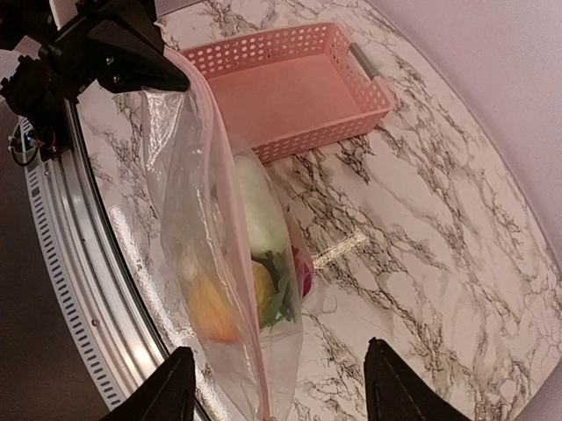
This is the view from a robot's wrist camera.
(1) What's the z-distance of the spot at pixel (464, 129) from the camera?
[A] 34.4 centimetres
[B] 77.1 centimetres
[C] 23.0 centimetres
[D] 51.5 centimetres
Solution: D
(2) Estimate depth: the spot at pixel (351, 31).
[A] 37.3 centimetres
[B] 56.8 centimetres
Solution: B
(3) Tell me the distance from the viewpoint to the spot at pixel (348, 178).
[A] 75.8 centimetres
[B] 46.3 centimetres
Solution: B
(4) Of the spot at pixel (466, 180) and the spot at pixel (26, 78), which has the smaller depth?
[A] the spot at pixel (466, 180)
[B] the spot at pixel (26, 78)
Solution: B
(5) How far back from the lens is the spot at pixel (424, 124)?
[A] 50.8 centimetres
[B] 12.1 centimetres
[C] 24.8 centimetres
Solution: A
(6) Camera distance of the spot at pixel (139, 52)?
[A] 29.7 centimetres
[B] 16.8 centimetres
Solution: B
